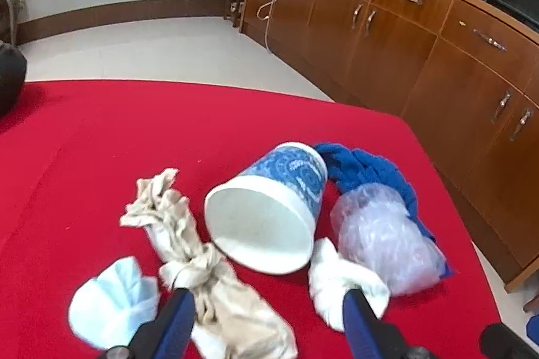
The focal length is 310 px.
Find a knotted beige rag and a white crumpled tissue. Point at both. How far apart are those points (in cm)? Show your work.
Knotted beige rag: pixel (204, 270), depth ≈ 17.2 cm
White crumpled tissue: pixel (339, 281), depth ≈ 18.5 cm
Offset across the image ≈ 8.2 cm
Depth offset = 18.5 − 17.2 = 1.3 cm
Distance = √(offset across the image² + depth offset²) = √(8.2² + 1.3²) = 8.3 cm
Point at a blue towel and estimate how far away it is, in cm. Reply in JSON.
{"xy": [365, 171], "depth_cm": 25.1}
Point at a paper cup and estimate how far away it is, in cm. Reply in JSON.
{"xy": [270, 216], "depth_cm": 18.4}
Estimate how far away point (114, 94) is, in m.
0.340
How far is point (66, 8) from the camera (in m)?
1.597
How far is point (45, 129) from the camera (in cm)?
27.6
